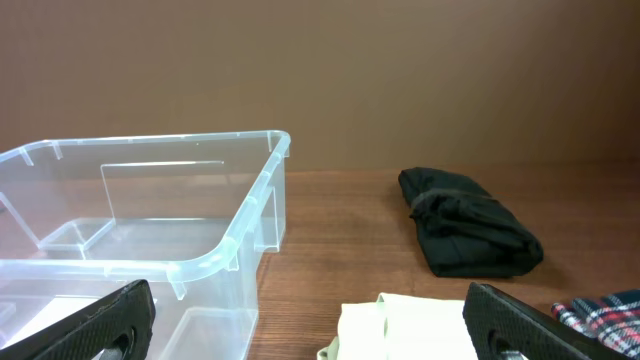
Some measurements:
Robot self-check: advance 7cm in gripper direction; still short of the plaid cloth at <603, 318>? Reply YES or NO.

YES

For the gripper to line up with the plaid cloth at <603, 318>, what vertical move in the gripper's own frame is needed? In cm, please. Answer in a sentence.

The up/down offset of the plaid cloth at <603, 318> from the tool axis, in the gripper's frame, is 13.5cm down.

Side of the plaid cloth at <603, 318> with respect to the end effector: left or right? Answer in a sentence.

The plaid cloth at <603, 318> is positioned to the gripper's right.

